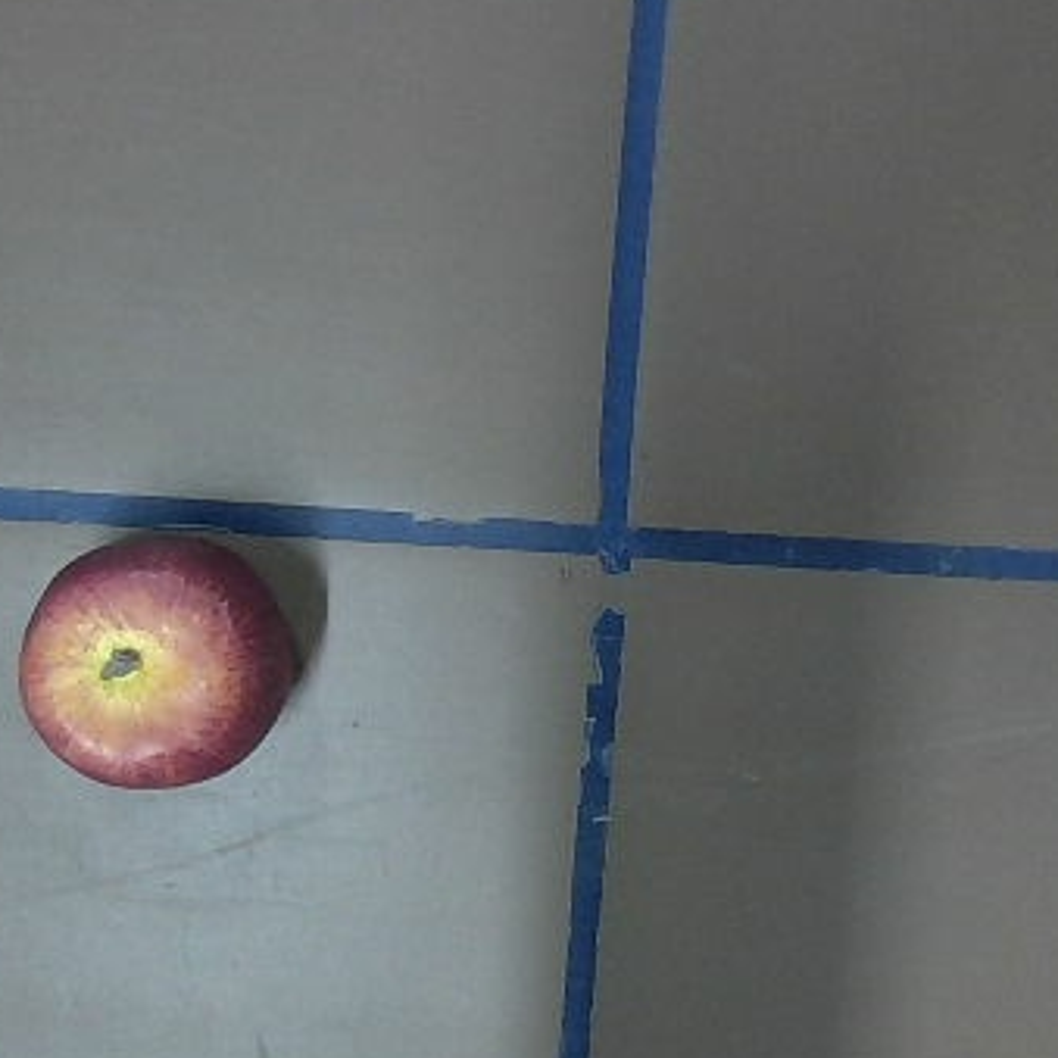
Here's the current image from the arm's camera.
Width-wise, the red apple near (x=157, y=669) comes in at 8 cm.
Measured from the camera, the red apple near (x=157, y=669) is 40 cm away.
